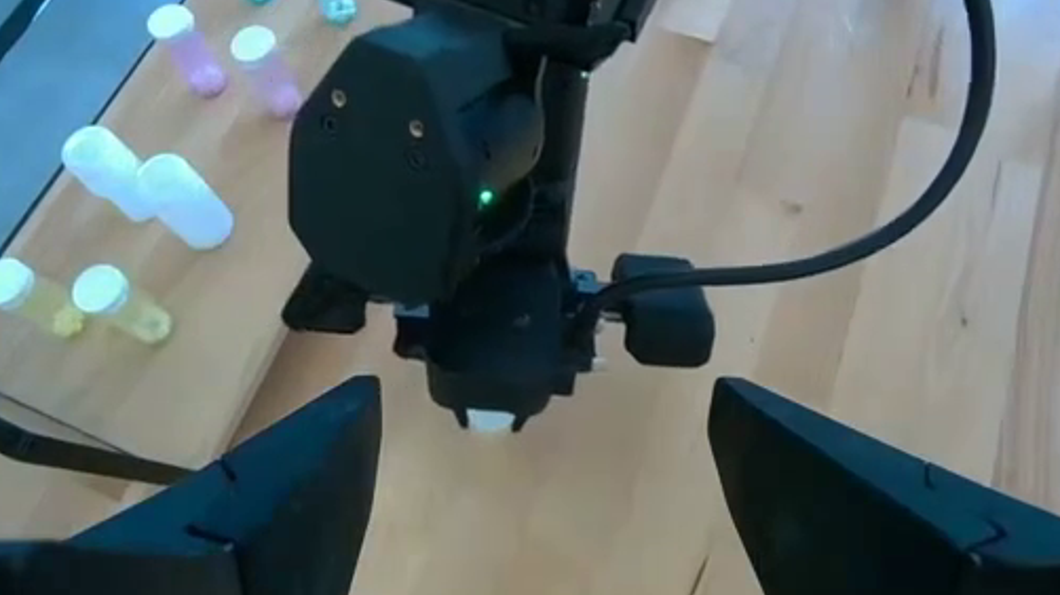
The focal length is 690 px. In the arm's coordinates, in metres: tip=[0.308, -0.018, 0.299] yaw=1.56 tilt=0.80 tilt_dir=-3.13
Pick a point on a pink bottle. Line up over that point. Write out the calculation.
Pink bottle: pixel (172, 28)
Going straight down, the gripper lands at: (513, 567)
Gap right in the image ≈ -0.206 m
Gap up in the image ≈ 0.302 m
Image right, in the arm's axes = (cos(yaw), sin(yaw)) = (cos(1.56), sin(1.56)) = (0.011, 1.000)
Image up, in the arm's axes = (-sin(yaw), cos(yaw)) = (-1.000, 0.011)
Move = gap right × image right + gap up × image up = -0.206 × (0.011, 1.000) + 0.302 × (-1.000, 0.011) = (-0.304, -0.203) m
Target = tip + move = (0.308, -0.018) + (-0.304, -0.203) = (0.004, -0.221) m
Length of the move = √((-0.304)² + (-0.203)²) = 0.366 m
Lined up already (within 0.02 m)? 0.366 ≥ 0.02, so no
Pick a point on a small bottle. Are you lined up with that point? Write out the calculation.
Small bottle: pixel (106, 296)
Going straight down, the gripper lands at: (513, 567)
Gap right in the image ≈ -0.211 m
Gap up in the image ≈ 0.125 m
Image right, in the arm's axes = (cos(yaw), sin(yaw)) = (cos(1.56), sin(1.56)) = (0.011, 1.000)
Image up, in the arm's axes = (-sin(yaw), cos(yaw)) = (-1.000, 0.011)
Move = gap right × image right + gap up × image up = -0.211 × (0.011, 1.000) + 0.125 × (-1.000, 0.011) = (-0.127, -0.210) m
Target = tip + move = (0.308, -0.018) + (-0.127, -0.210) = (0.181, -0.228) m
Length of the move = √((-0.127)² + (-0.210)²) = 0.245 m
Lined up (within 0.02 m)? 0.245 ≥ 0.02, so no
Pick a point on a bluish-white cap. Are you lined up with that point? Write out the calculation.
Bluish-white cap: pixel (7, 275)
Going straight down, the gripper lands at: (513, 567)
Gap right in the image ≈ -0.270 m
Gap up in the image ≈ 0.138 m
Image right, in the arm's axes = (cos(yaw), sin(yaw)) = (cos(1.56), sin(1.56)) = (0.011, 1.000)
Image up, in the arm's axes = (-sin(yaw), cos(yaw)) = (-1.000, 0.011)
Move = gap right × image right + gap up × image up = -0.270 × (0.011, 1.000) + 0.138 × (-1.000, 0.011) = (-0.141, -0.268) m
Target = tip + move = (0.308, -0.018) + (-0.141, -0.268) = (0.167, -0.286) m
Length of the move = √((-0.141)² + (-0.268)²) = 0.303 m
Lined up (within 0.02 m)? 0.303 ≥ 0.02, so no
